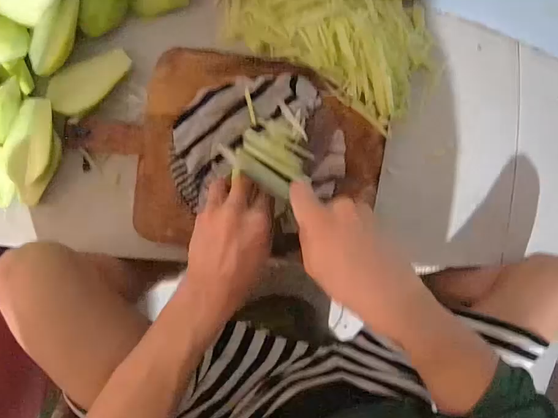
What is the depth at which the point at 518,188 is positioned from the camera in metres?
0.549

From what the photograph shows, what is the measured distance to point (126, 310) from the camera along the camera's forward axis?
405 mm

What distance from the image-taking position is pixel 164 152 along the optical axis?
0.414m

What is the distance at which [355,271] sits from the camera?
294 millimetres

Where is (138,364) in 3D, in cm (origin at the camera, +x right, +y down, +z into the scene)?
(-12.0, 13.5, 28.9)

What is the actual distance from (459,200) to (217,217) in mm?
384

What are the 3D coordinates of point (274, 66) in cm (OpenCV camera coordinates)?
(-0.4, -16.5, 41.4)

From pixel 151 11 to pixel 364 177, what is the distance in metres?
0.338

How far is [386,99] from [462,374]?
32.1 cm

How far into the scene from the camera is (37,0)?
299 millimetres

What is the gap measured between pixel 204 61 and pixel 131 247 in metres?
0.246

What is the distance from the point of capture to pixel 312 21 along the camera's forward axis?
0.403m

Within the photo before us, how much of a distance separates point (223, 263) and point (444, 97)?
397 mm

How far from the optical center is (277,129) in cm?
42.1

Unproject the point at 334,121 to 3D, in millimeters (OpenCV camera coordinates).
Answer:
(66, -103, 436)

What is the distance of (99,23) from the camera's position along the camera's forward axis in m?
0.370

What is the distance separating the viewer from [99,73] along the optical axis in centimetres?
38.9

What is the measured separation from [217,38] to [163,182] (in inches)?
7.41
